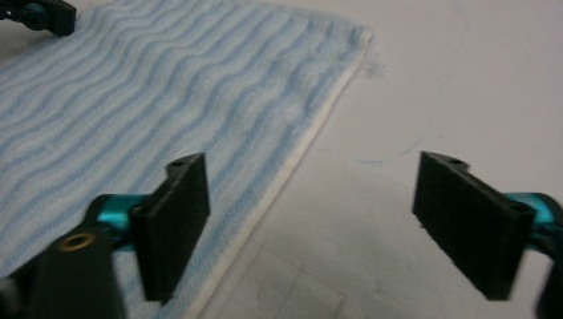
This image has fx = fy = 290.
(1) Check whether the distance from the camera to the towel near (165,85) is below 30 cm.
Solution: Yes.
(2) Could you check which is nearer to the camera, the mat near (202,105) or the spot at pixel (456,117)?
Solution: The spot at pixel (456,117).
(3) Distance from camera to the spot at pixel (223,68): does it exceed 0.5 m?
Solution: No.
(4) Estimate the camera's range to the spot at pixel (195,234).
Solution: About 8.8 cm.
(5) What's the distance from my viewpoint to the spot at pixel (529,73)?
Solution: About 17.1 cm.
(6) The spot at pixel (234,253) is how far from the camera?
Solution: About 12.7 cm.
